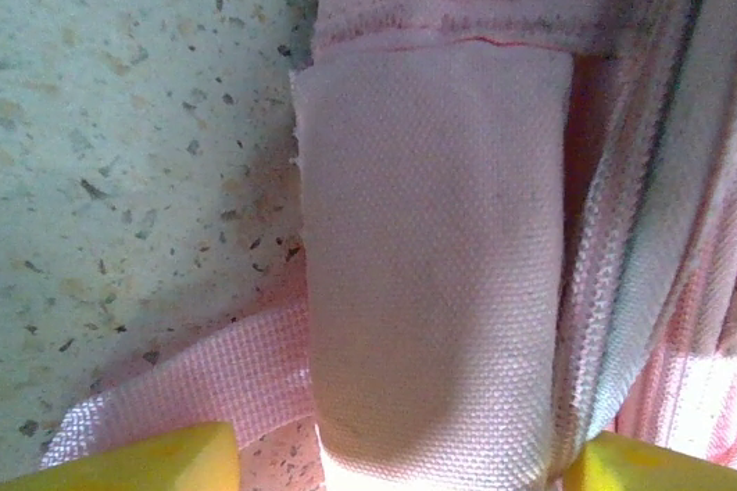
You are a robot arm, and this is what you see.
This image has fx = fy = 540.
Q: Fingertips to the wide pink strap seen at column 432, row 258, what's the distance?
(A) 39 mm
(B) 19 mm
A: A
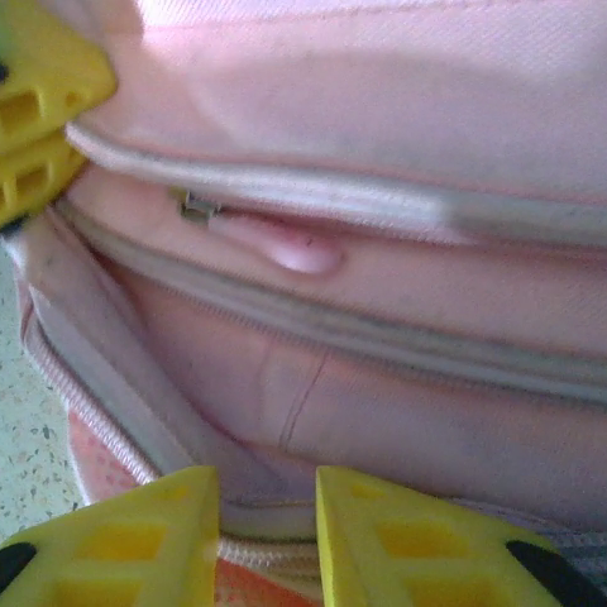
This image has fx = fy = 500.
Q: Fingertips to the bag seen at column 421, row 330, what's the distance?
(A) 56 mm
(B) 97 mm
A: A
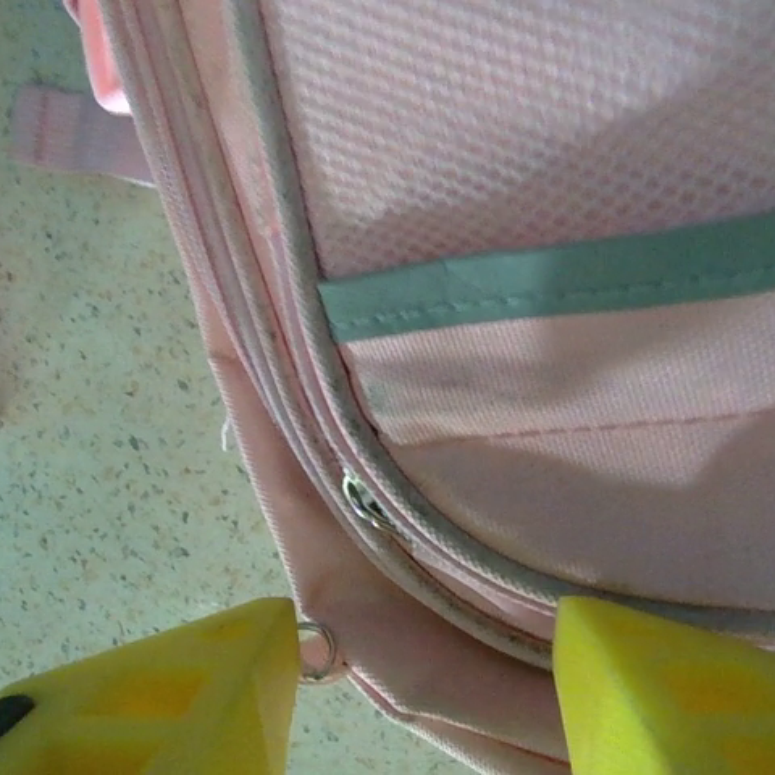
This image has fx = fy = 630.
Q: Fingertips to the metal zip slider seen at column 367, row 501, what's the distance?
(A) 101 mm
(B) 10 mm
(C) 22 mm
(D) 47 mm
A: C
